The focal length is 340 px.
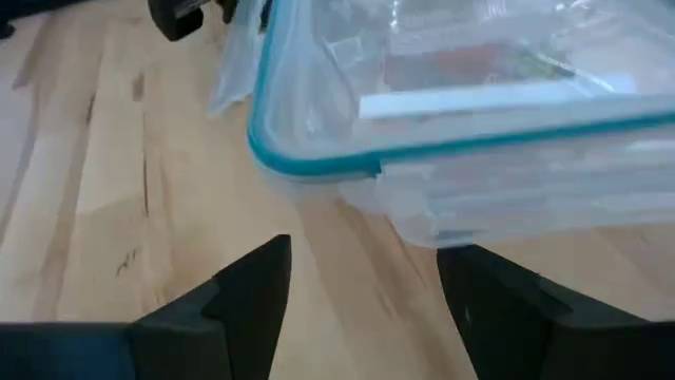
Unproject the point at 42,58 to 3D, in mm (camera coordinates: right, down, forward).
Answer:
(-320, -144, 369)

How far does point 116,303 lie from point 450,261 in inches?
6.61

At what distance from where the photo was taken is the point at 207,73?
0.31 meters

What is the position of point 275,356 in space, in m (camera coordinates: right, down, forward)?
(-0.025, 0.072, 0.147)

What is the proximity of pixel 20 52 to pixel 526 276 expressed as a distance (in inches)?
21.16

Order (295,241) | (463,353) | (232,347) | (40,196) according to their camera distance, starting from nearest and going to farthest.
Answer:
(232,347) < (463,353) < (295,241) < (40,196)

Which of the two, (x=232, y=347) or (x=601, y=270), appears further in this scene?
(x=601, y=270)

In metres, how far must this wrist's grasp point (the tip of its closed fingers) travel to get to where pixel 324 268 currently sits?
0.07

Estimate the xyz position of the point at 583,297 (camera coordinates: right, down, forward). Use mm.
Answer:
(48, 21, 65)

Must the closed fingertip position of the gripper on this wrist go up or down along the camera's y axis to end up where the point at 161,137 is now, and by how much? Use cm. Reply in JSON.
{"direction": "up", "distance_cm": 5.8}

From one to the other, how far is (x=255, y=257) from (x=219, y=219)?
12.3 centimetres

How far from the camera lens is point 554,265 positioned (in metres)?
0.15

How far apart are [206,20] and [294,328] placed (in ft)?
1.18

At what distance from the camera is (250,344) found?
0.07 m

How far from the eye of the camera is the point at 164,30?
0.858 feet

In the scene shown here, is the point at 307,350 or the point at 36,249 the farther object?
the point at 36,249

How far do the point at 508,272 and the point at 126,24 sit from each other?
481 millimetres

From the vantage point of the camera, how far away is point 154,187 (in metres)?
0.22

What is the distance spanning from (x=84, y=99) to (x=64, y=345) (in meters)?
0.35

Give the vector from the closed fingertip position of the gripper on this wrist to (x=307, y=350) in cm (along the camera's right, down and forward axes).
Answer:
(-2.2, 5.1, 3.7)

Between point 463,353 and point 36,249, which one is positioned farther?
point 36,249

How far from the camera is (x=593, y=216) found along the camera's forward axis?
0.17 metres

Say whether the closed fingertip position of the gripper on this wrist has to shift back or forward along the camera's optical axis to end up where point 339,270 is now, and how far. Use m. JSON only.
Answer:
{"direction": "forward", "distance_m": 0.059}

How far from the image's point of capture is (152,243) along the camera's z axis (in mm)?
195

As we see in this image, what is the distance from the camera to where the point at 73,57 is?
14.27 inches

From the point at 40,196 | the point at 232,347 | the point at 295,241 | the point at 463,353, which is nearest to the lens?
the point at 232,347

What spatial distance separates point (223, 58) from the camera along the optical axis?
31.8 cm
